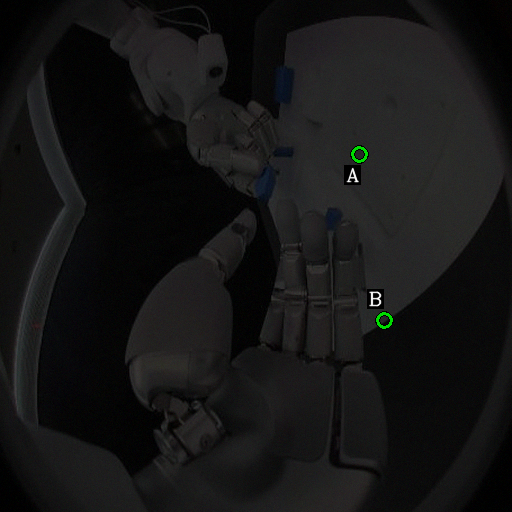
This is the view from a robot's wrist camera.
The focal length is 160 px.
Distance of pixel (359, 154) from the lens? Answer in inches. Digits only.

4.7

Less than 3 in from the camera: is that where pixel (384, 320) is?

nope

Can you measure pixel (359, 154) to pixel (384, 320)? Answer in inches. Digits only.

5.4

